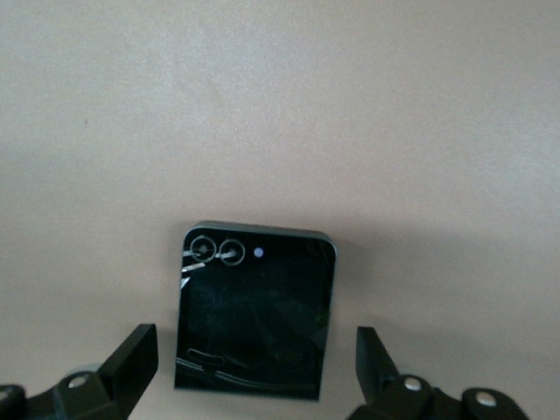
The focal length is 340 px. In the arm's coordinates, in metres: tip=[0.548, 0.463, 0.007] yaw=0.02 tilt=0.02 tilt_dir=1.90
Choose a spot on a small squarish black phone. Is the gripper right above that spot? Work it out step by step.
Small squarish black phone: at (257, 282)
Going straight down, the gripper lands at: (259, 334)
Error right in the image ≈ 0.000 m
Error up in the image ≈ 0.029 m
Image right, in the arm's axes = (cos(yaw), sin(yaw)) = (cos(0.02), sin(0.02)) = (1.000, 0.020)
Image up, in the arm's axes = (-sin(yaw), cos(yaw)) = (-0.020, 1.000)
Move = error right · image right + error up · image up = 0.000 · (1.000, 0.020) + 0.029 · (-0.020, 1.000) = (-0.001, 0.029) m
Target = tip + move = (0.548, 0.463) + (-0.001, 0.029) = (0.547, 0.492) m
Distance to move = √((-0.001)² + 0.029²) = 0.029 m
Lined up (within 0.02 m)? 0.029 ≥ 0.02, so no
